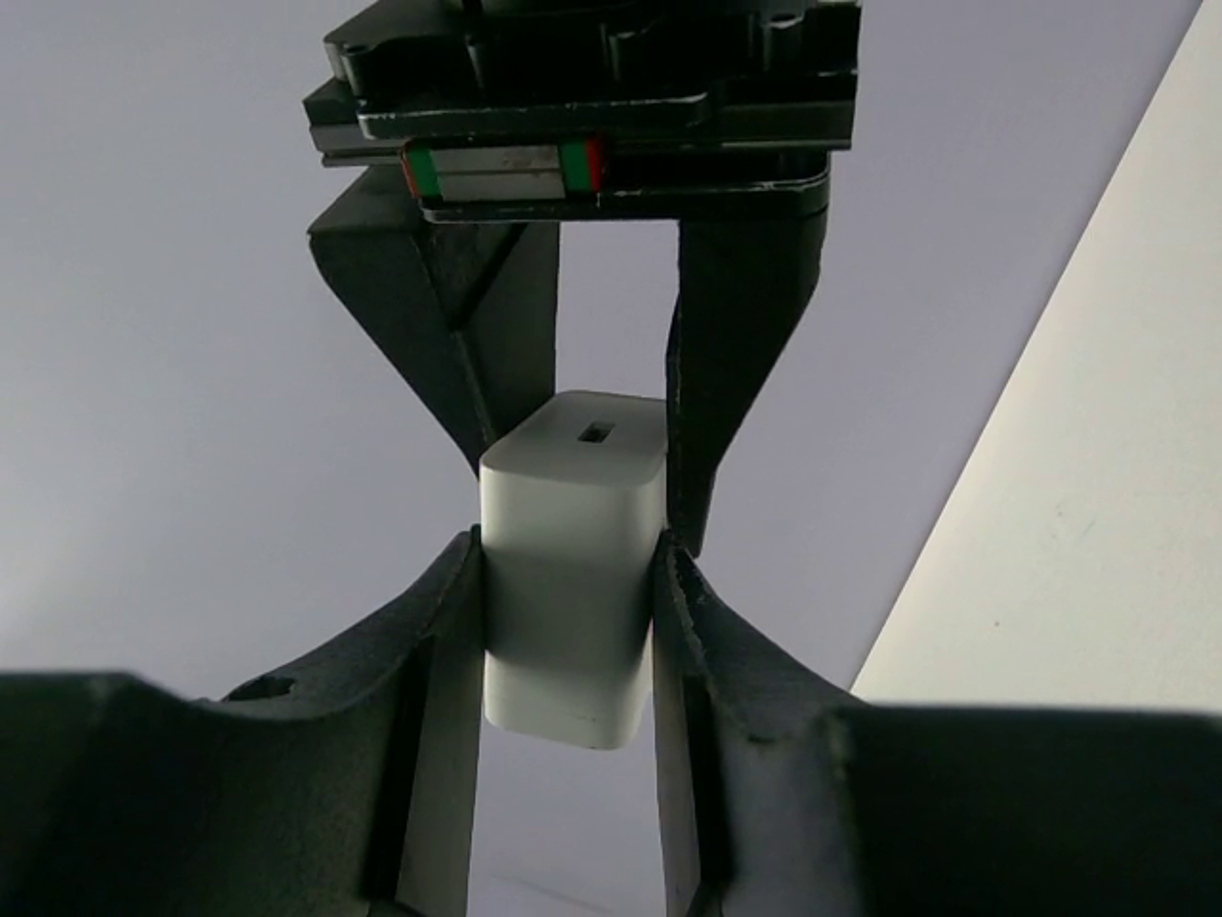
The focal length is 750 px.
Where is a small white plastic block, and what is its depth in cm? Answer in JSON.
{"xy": [575, 482], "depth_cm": 12.4}
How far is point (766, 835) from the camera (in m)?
0.054
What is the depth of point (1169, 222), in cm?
43.7
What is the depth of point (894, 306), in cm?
56.7
